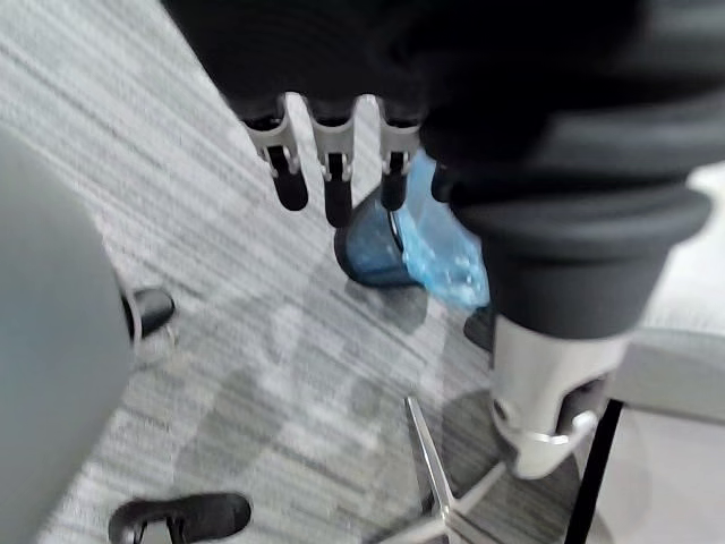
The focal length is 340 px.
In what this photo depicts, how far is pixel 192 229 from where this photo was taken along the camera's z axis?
1.882 feet

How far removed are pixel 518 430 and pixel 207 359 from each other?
58.3 centimetres

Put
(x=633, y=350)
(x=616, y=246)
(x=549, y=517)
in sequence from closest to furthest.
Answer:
(x=616, y=246) < (x=633, y=350) < (x=549, y=517)

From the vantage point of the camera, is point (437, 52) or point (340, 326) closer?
point (437, 52)

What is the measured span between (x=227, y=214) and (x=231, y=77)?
0.583 m

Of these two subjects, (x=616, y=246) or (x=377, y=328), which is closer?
(x=616, y=246)

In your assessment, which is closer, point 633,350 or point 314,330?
point 633,350

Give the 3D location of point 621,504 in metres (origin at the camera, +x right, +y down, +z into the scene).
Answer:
(0.590, 0.533, 0.821)

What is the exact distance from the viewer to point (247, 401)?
58.5cm

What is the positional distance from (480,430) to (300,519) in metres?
0.444

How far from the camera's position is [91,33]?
52.6cm

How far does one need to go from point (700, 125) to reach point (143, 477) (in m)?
0.672

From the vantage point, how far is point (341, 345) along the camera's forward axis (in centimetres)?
67.4

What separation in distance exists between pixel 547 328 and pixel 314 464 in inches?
26.34

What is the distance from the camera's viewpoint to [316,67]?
0.063 metres

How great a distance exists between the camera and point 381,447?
27.28 inches

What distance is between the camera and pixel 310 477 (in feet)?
2.043

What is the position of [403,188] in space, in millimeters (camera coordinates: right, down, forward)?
(15, -46, 171)

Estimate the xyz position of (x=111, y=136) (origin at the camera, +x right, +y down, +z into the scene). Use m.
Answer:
(-0.404, -0.223, 0.529)

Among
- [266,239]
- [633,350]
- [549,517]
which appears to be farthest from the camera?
[549,517]

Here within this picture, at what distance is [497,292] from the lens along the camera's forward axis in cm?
6.3

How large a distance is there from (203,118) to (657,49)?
27.41 inches

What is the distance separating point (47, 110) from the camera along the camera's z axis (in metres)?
0.492
